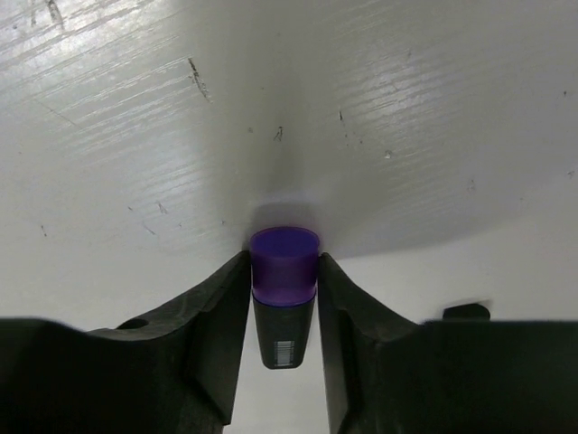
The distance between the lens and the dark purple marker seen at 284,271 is thirteen centimetres.
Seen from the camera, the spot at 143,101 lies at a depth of ten centimetres.
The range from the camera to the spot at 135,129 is eleven centimetres.
